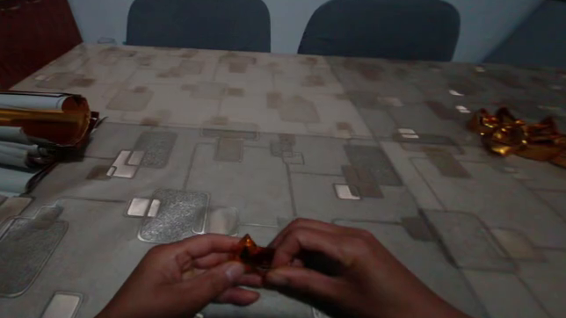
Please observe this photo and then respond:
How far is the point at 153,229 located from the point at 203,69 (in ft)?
1.488

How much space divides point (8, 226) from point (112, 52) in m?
0.556

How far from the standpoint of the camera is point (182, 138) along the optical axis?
39.0 centimetres

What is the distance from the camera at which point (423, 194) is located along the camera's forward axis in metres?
0.403

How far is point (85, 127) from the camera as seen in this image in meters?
0.335

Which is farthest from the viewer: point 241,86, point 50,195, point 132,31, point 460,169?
point 132,31

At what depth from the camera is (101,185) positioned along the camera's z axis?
0.307m

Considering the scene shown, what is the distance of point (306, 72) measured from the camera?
2.031 ft

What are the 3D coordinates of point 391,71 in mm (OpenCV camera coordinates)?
(253, -280, 693)

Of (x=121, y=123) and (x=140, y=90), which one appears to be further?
(x=140, y=90)

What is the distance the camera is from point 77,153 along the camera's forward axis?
1.038ft

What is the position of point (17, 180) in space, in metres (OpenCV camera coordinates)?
(-0.311, 0.039, 0.278)

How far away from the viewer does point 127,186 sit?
314mm

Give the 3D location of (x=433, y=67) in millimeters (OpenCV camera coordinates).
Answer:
(366, -309, 747)

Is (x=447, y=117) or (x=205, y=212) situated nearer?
(x=205, y=212)

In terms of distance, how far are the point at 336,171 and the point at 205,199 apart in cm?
17.9

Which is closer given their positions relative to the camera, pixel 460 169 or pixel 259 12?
pixel 460 169

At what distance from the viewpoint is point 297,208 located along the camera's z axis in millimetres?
344

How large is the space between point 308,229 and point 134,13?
783 mm

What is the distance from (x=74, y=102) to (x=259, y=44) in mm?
542

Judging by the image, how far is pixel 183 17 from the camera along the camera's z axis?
0.605 meters

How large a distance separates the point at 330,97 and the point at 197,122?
10.76 inches

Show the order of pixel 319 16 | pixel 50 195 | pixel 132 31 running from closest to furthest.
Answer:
pixel 50 195
pixel 132 31
pixel 319 16
